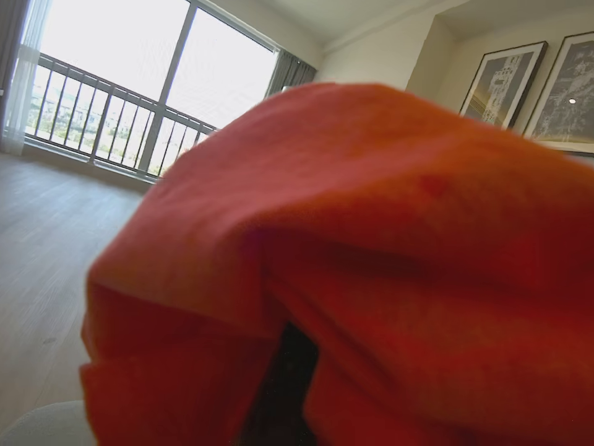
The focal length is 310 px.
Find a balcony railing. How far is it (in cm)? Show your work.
Location: (91, 118)
Edges: (101, 160), (129, 90)
Size in the image = sqrt((129 - 101)**2 + (160 - 90)**2) = 75 px
True size ~ 68.7 cm
Depth = focal length * true size / size in the image = 310 * 68.7 / 75 = 284.0 cm
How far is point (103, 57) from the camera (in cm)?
253.7
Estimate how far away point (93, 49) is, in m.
2.492
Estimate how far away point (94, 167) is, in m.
2.671
